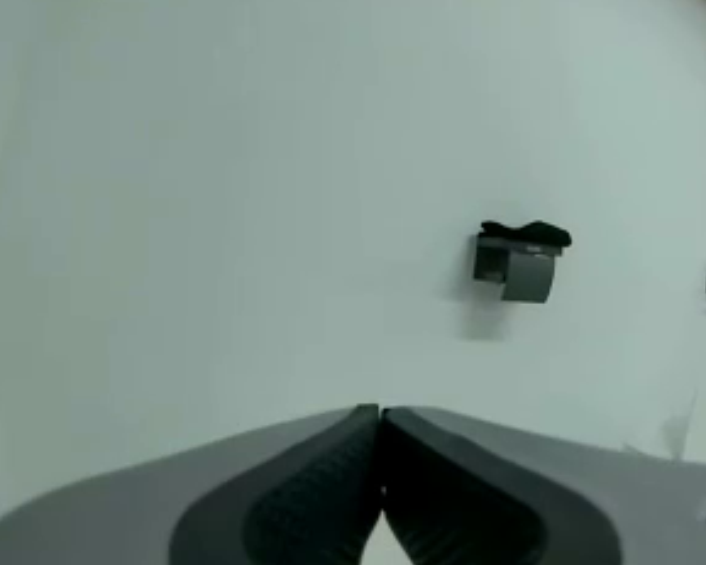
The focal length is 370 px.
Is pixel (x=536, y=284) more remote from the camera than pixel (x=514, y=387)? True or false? False
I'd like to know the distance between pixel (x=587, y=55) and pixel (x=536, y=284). 75.2 centimeters
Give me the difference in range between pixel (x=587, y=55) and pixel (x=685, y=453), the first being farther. Looks like 17.3 centimeters.
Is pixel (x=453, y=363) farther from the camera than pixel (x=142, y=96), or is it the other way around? Pixel (x=453, y=363).
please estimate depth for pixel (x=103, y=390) It's roughly 68.2 centimeters from the lens.
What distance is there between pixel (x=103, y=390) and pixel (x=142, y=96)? It comes to 59.9 centimeters.
